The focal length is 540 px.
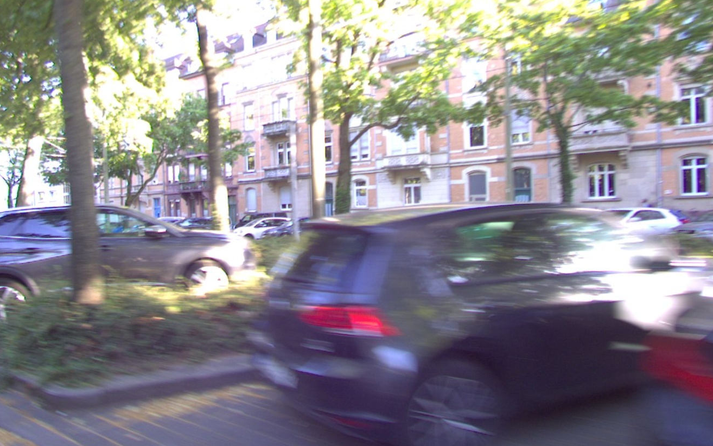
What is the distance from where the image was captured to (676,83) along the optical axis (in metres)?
30.8

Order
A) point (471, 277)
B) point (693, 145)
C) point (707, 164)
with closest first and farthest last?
1. point (471, 277)
2. point (693, 145)
3. point (707, 164)

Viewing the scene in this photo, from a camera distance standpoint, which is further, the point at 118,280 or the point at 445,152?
the point at 445,152

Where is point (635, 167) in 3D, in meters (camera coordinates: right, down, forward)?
(15.58, -3.05, 31.83)

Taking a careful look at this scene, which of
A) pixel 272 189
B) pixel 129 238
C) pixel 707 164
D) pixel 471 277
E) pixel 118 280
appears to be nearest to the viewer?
pixel 471 277

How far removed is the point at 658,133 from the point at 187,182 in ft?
131

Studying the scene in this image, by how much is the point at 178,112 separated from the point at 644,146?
28392 mm

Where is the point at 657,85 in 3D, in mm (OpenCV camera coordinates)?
(16447, -7330, 31174)

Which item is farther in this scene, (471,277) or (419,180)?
(419,180)

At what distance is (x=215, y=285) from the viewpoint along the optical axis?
6857 millimetres

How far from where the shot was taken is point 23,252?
6.72 meters

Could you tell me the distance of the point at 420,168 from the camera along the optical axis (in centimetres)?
3822

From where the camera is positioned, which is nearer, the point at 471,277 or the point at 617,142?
the point at 471,277

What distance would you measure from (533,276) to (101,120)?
50.2ft

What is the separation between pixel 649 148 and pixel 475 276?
107ft

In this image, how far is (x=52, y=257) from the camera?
22.7 feet

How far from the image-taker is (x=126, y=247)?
285 inches

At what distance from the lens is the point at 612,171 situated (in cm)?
3775

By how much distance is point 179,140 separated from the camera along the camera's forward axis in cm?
3860

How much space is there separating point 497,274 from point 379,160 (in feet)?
126

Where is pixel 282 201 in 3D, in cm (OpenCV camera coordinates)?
(-658, -190, 4739)

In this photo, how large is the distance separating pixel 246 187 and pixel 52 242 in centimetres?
4334

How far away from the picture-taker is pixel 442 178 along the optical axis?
3854 centimetres
